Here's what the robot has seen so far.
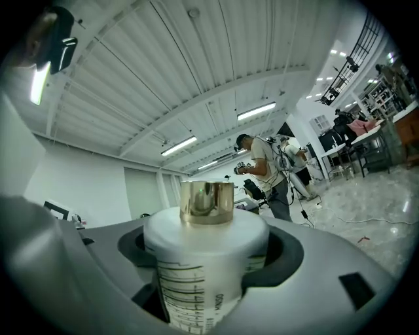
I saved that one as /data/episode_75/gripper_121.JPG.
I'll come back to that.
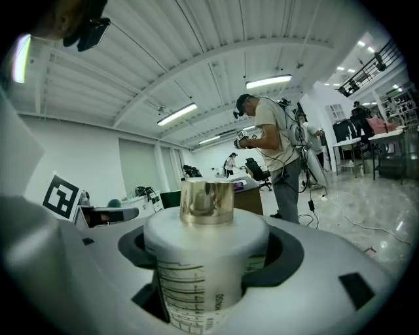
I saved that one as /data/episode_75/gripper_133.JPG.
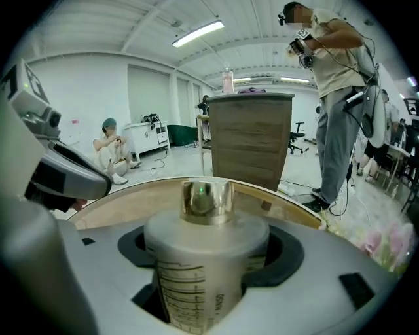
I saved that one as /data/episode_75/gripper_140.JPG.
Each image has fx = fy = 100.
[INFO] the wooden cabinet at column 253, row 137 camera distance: 0.51 m.
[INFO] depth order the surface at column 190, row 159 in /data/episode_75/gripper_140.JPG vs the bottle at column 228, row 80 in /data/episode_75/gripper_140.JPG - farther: The surface at column 190, row 159 in /data/episode_75/gripper_140.JPG.
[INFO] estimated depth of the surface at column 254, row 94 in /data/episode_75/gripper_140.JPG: 0.41 m.
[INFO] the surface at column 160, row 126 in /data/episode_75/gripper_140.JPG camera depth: 2.22 m.
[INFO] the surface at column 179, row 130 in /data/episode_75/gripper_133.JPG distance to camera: 3.38 m.
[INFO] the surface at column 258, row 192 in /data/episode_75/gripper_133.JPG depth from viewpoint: 0.85 m.
